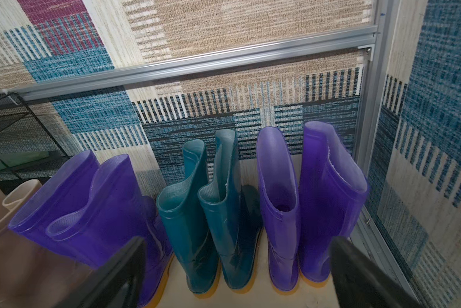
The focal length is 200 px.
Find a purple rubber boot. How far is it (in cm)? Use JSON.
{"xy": [277, 180], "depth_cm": 26.5}
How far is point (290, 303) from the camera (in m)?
0.377
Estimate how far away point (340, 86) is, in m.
0.460
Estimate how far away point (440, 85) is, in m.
0.283
